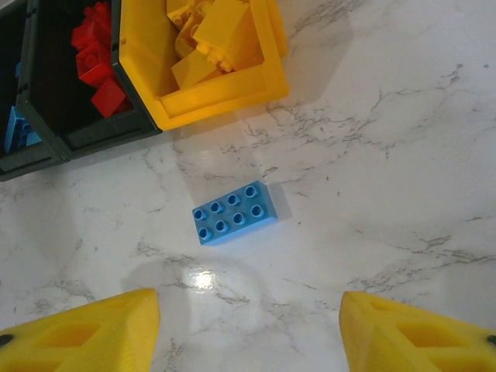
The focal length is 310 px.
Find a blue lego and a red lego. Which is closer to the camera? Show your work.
Blue lego: pixel (245, 209), depth ≈ 23.8 cm
Red lego: pixel (94, 60), depth ≈ 31.0 cm
Comparison: 23.8 < 31.0
Closer to the camera: blue lego
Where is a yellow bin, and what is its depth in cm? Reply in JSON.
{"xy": [147, 52], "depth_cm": 25.5}
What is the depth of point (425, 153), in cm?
21.3
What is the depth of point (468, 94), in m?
0.210
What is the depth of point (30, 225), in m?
0.366
